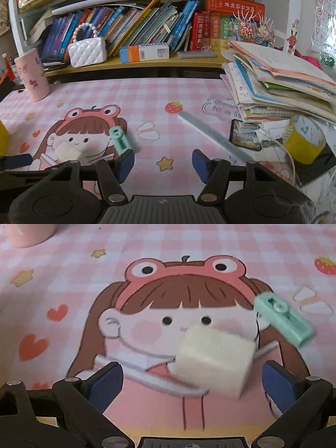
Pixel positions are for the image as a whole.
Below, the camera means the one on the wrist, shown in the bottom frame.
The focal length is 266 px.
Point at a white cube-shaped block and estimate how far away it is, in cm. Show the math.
Position in the image: (214, 362)
Opposite edges: (179, 347), (249, 373)
Apparent size = √((249 - 179)² + (373 - 347)²) = 75 px
Physical size ≈ 5.3 cm
Distance = focal length × physical size / apparent size = 266 × 5.3 / 75 = 18.8 cm
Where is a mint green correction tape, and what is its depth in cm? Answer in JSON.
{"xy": [282, 319], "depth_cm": 24.1}
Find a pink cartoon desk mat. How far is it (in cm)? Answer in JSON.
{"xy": [179, 240], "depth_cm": 36.4}
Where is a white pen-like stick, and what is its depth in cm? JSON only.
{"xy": [154, 377], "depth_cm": 21.2}
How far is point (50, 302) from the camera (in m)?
0.271
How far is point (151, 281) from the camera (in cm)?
29.9
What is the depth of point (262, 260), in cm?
33.4
